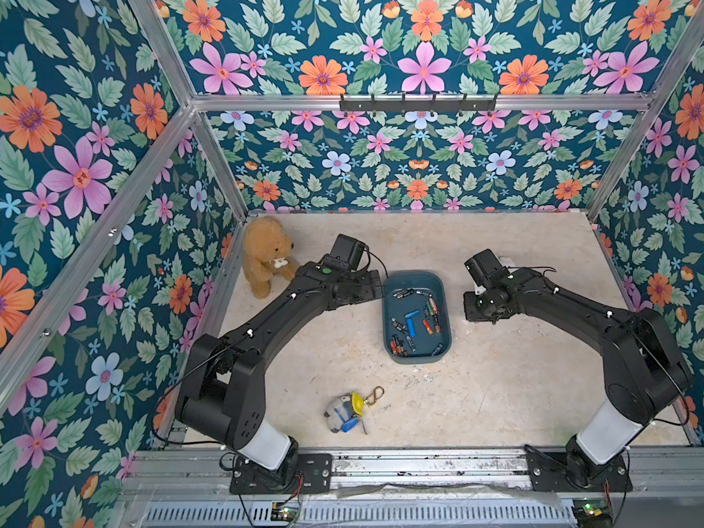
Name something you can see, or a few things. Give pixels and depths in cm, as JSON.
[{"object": "keychain toy with yellow cap", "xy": [344, 414], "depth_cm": 78.7}]
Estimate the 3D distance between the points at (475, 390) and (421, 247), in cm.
44.9
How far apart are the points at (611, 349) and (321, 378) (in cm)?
64.9
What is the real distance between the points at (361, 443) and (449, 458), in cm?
19.2
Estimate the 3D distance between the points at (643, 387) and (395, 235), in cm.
80.3
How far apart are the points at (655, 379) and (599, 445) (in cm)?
21.1
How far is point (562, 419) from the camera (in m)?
0.82
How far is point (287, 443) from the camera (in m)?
0.65
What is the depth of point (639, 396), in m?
0.46
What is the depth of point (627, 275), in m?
1.10
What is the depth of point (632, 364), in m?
0.47
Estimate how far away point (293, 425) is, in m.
0.82
